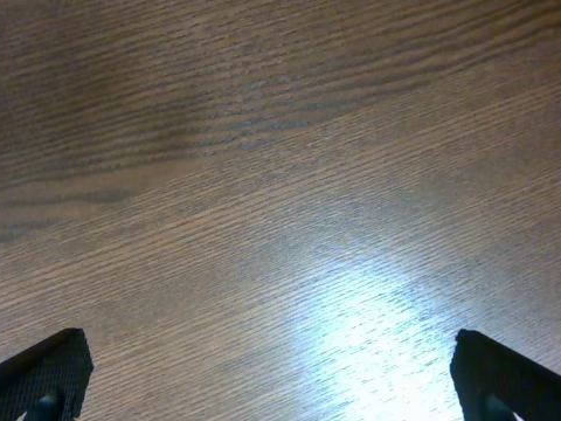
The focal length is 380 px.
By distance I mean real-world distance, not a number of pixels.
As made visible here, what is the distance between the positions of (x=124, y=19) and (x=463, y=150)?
0.19m

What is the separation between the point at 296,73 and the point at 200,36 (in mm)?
49

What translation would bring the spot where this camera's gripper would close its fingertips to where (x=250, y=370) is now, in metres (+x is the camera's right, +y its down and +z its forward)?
(-0.012, 0.049, 0.103)

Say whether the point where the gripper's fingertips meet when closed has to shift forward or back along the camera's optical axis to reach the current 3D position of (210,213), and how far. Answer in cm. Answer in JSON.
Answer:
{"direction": "forward", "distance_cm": 9.1}

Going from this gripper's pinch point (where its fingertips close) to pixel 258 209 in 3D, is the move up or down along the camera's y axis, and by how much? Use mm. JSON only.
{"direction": "up", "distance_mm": 35}

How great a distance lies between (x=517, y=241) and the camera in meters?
0.23

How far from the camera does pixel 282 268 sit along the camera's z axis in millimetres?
197

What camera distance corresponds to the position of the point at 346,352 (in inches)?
8.24

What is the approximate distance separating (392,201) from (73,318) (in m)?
0.17

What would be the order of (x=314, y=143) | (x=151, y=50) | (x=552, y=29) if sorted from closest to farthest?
(x=151, y=50) < (x=314, y=143) < (x=552, y=29)

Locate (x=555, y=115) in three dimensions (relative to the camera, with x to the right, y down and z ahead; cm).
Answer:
(16.1, -5.6, 22.6)

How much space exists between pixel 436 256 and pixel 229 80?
14.8cm

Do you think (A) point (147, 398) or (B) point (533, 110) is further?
(B) point (533, 110)

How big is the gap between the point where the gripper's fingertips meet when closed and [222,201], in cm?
10.3

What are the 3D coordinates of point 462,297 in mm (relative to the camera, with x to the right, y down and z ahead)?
(105, 50, 223)

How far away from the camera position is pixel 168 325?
0.611ft

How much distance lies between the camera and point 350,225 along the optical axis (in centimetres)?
20.3

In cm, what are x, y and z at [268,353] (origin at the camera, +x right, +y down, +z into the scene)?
(-0.7, 7.5, 19.9)

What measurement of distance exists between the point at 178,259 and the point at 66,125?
0.08 meters

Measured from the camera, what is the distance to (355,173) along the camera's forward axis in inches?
7.92

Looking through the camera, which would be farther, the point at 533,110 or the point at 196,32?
the point at 533,110

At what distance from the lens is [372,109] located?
0.20 metres

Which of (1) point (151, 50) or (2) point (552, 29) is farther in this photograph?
(2) point (552, 29)

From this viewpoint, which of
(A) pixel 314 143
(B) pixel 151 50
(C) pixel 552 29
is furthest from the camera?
(C) pixel 552 29

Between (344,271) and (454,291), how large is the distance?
0.07 meters

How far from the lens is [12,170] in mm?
164

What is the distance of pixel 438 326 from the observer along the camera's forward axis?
0.22 meters
